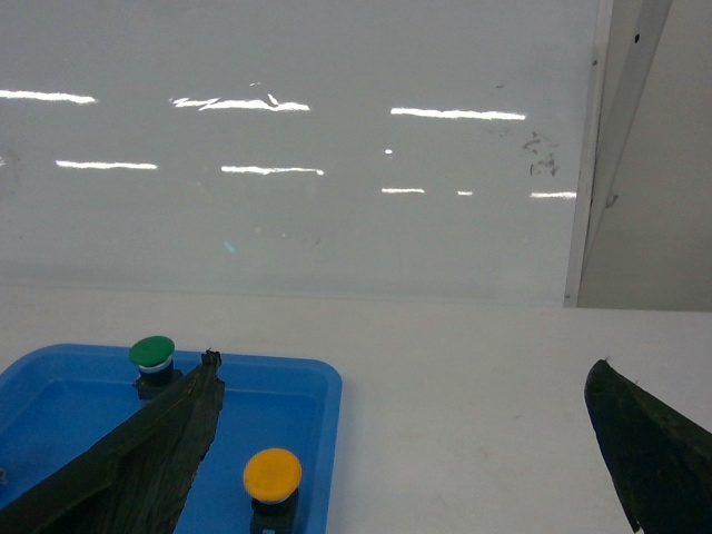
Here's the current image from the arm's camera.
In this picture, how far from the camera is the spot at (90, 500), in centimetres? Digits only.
6.3
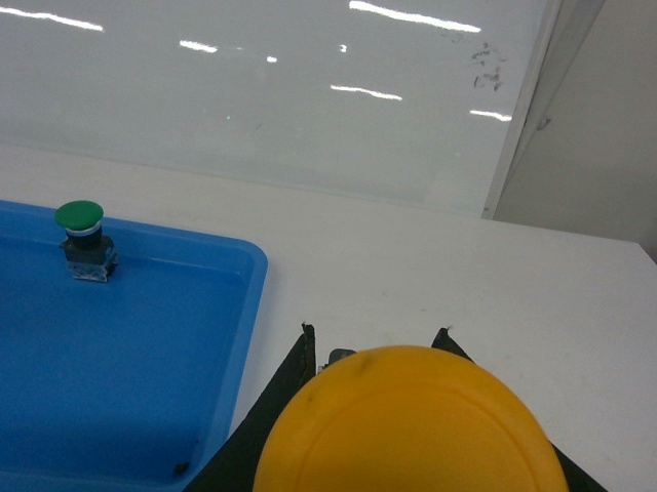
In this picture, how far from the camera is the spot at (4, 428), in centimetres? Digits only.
29.1
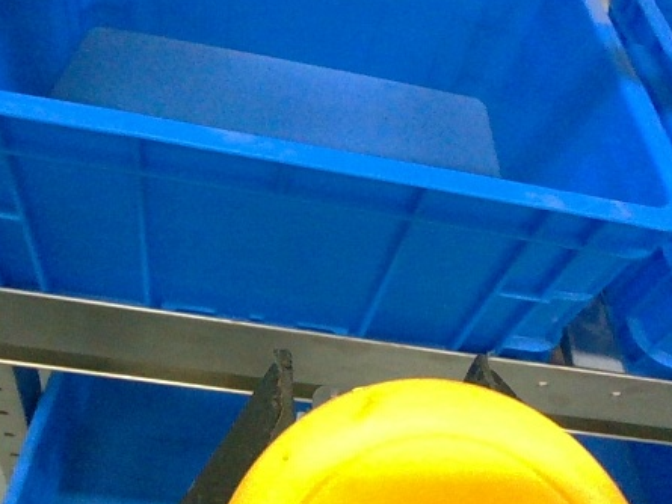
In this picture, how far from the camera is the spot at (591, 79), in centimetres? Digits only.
41.8
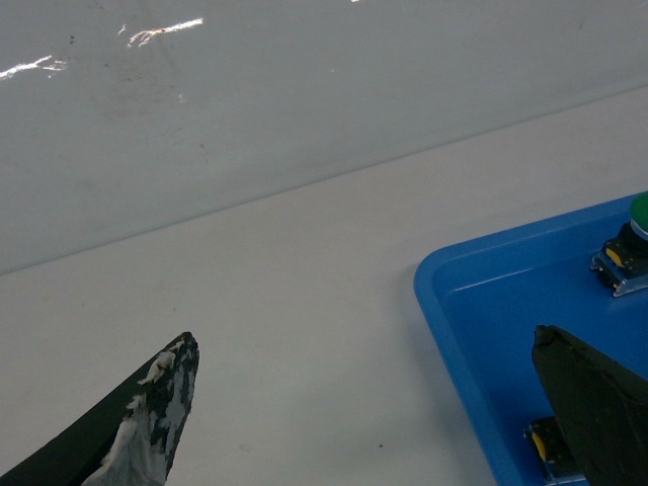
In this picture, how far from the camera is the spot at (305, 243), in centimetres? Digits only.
38.7
